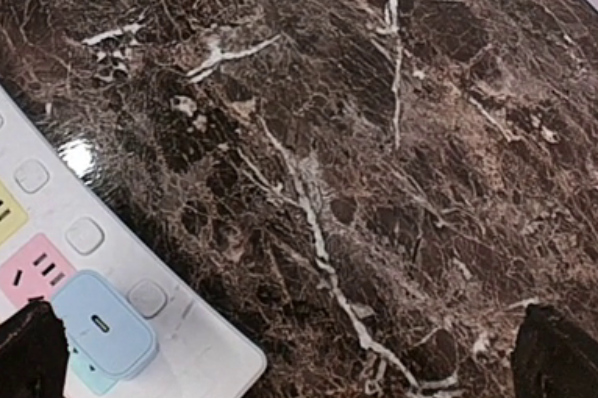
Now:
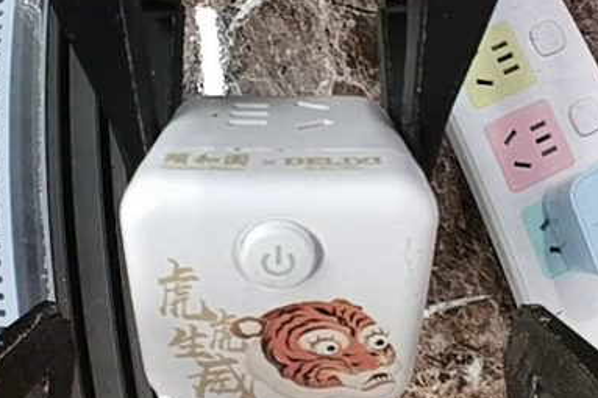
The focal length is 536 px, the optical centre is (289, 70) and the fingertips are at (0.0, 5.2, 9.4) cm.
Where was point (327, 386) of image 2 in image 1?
out of view
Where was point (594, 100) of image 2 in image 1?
[88, 219]
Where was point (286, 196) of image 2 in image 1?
out of view
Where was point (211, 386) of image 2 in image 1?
out of view
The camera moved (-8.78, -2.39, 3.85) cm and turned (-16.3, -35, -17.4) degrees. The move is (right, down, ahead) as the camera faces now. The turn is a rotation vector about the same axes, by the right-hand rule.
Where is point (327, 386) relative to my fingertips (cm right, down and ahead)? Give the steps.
Match in image 1: out of view, so can't triangulate
Estimated depth: about 9.5 cm
Right of the camera: about 0.7 cm
Down from the camera: about 6.4 cm
Offset = (right, down, depth) - fingertips = (0.7, 6.4, 9.5) - (0.0, 5.2, 9.4) = (0.7, 1.2, 0.1) cm
If I closed now, would that point be between the fingertips? maybe
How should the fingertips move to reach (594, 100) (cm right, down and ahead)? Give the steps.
Match in image 1: (88, 219)
Lens distortion: too large to triangulate
Estimated depth: about 21.9 cm
Right of the camera: about 14.0 cm
Down from the camera: about 1.4 cm
Offset = (right, down, depth) - fingertips = (14.0, 1.4, 21.9) - (0.0, 5.2, 9.4) = (14.0, -3.8, 12.5) cm
If I closed now, would that point be between the fingertips? no
